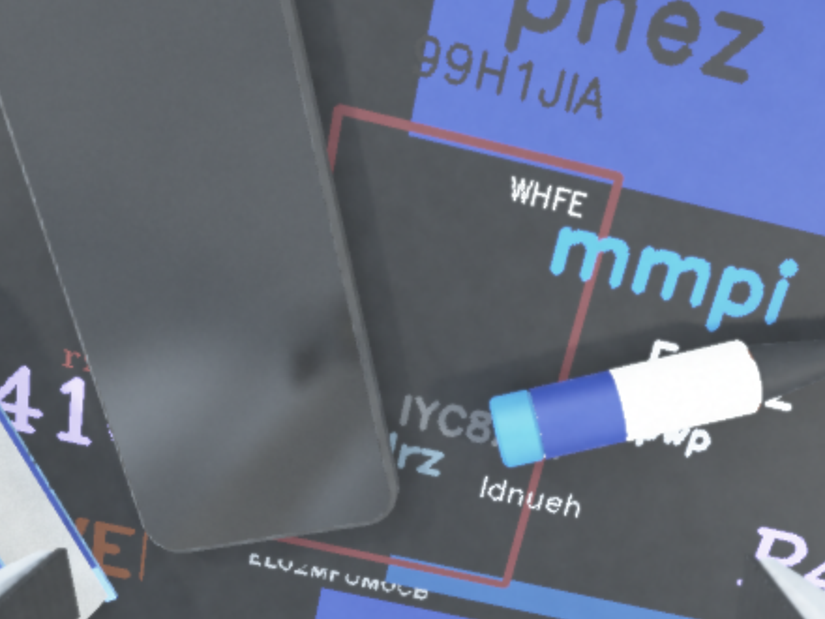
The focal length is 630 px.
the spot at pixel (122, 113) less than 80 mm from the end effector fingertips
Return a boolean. False
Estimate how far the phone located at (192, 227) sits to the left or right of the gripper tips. Estimate: 5.8 cm left.
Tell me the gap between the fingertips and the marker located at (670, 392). 8.5 cm away.
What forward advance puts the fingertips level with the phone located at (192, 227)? That'd be 7.0 cm.
